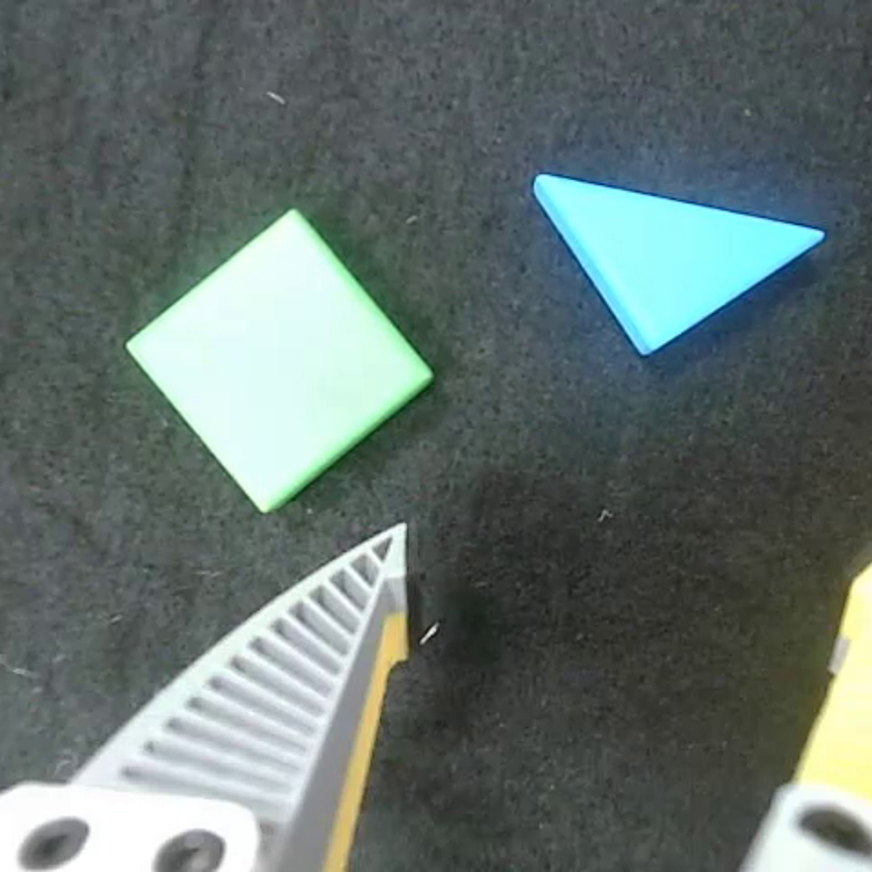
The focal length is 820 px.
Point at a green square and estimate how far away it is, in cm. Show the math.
Position in the image: (280, 356)
Edges: (209, 275), (351, 448)
Size in pixels = sqrt((351 - 209)^2 + (448 - 275)^2) = 224 px
Real size ≈ 3.6 cm
Distance from the camera = focal length * real size / size in pixels = 820 * 3.6 / 224 = 13.2 cm
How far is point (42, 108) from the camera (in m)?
0.14
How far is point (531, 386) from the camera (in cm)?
14.2
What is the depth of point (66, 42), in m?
0.14
